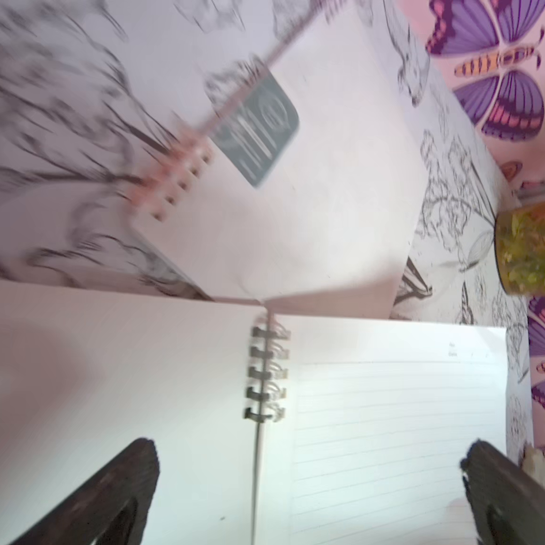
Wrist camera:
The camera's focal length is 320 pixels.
Q: What tool-frame translation puts the tip on the grey label?
A) 3.3 centimetres to the right, 7.5 centimetres up, 12.8 centimetres forward
B) 3.3 centimetres to the left, 7.5 centimetres up, 12.8 centimetres forward
C) 3.3 centimetres to the left, 7.5 centimetres down, 12.8 centimetres forward
D) 3.3 centimetres to the right, 7.5 centimetres down, 12.8 centimetres forward
A: B
Q: Estimate how far the notebook at (282,214) sits to the left or right of the gripper tips.
A: 1.8 centimetres to the left.
Q: How far does the hand have to reach forward to get level with the notebook at (282,214)?
A) 7.9 centimetres
B) 26.7 centimetres
C) 17.8 centimetres
D) 11.9 centimetres
A: D
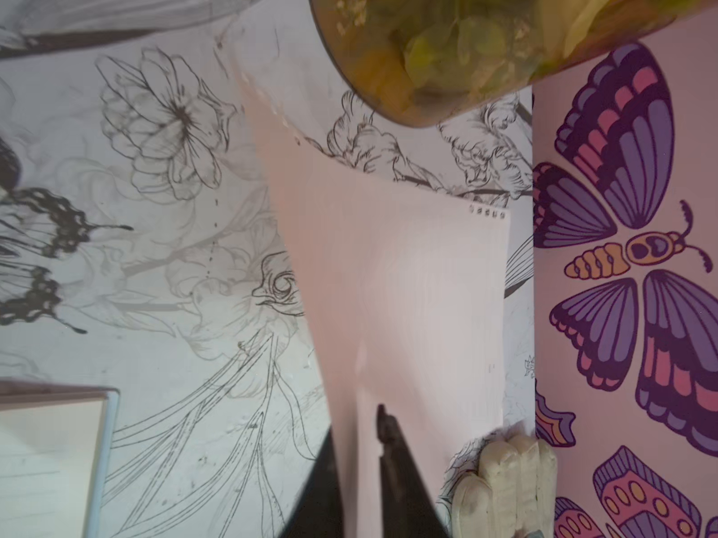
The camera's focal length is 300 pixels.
Q: What tool-frame translation puts the tip on the notebook at (22,447)?
A) 13.9 centimetres to the left, 2.9 centimetres up, 1.5 centimetres forward
B) 13.9 centimetres to the left, 2.9 centimetres down, 1.5 centimetres forward
C) 13.9 centimetres to the right, 2.9 centimetres up, 1.5 centimetres forward
D) 13.9 centimetres to the right, 2.9 centimetres down, 1.5 centimetres forward
A: B
